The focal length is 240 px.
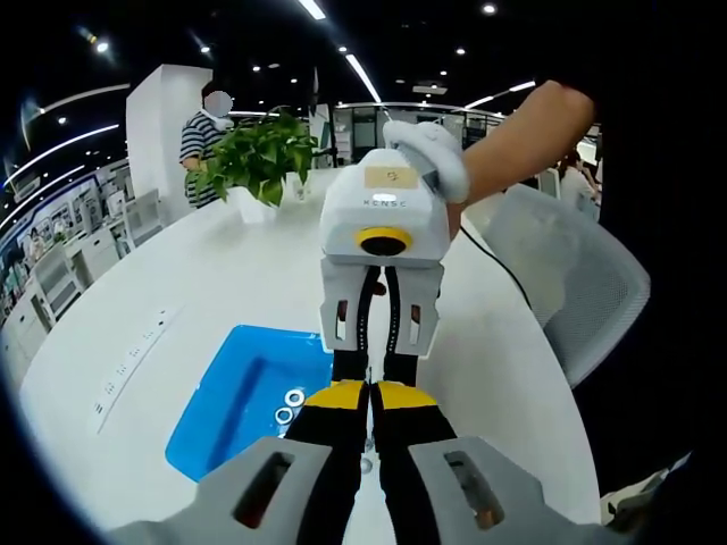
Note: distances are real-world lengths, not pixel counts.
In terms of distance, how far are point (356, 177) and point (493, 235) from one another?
492 millimetres

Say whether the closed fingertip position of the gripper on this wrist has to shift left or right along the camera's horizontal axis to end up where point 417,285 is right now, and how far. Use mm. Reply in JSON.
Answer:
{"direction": "right", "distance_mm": 30}

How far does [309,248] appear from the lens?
19.87 inches

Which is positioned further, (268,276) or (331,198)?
(268,276)

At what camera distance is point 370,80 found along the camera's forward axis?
152.49 inches

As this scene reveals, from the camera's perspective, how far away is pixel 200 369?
22.6 cm

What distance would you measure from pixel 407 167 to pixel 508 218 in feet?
1.54

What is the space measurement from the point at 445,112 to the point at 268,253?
242.57 inches

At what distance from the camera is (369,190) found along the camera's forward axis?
104 mm

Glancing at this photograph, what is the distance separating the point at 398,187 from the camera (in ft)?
0.34

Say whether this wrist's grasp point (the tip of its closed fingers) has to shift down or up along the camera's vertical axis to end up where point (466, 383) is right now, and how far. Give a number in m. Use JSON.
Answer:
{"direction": "down", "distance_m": 0.058}

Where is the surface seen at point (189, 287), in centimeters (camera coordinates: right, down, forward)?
(-35.4, 2.9, 37.8)

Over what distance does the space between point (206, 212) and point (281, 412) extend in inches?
40.42

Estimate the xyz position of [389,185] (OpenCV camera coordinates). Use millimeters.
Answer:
(10, -40, 105)

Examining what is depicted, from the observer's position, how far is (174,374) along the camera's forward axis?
21.1cm

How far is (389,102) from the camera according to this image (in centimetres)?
483.5

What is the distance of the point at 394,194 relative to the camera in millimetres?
103

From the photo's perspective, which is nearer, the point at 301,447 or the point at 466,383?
the point at 301,447

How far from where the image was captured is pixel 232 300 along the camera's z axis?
34.8cm

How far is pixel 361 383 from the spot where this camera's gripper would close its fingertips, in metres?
0.009

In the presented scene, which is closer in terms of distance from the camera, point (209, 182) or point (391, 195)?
point (391, 195)

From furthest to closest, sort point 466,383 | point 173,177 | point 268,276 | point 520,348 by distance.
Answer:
point 173,177 > point 268,276 > point 520,348 > point 466,383

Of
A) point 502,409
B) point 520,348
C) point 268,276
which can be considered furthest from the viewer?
point 268,276

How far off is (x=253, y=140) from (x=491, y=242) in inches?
25.70

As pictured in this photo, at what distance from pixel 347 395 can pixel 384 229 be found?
76 millimetres

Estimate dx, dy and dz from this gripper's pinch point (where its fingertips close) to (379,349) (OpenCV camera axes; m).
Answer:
(0.010, 0.030, 0.153)

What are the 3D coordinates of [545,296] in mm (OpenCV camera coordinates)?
(292, 39, 314)
